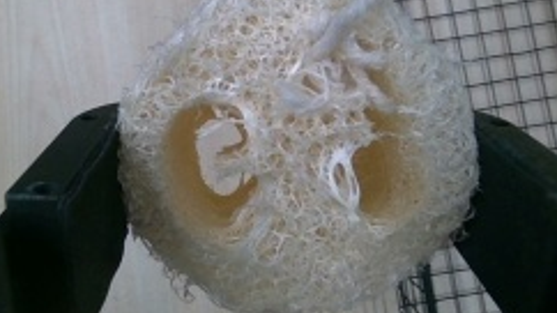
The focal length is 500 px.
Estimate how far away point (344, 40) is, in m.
0.073
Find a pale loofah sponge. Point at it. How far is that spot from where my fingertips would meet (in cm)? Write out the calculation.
Where the fingertips would meet: at (275, 137), depth: about 11.2 cm
Pale loofah sponge: at (300, 169), depth: about 7.2 cm
Forward = object depth - fingertip depth = 7.2 - 11.2 = -4.0 cm
Right of the fingertips: about 0.0 cm
Down from the fingertips: about 0.2 cm
Distance = sqrt(forward^2 + right^2 + down^2) = sqrt((-4.0)^2 + 0.0^2 + 0.2^2) = 4.0 cm
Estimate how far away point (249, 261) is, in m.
0.074
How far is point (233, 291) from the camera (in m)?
0.077
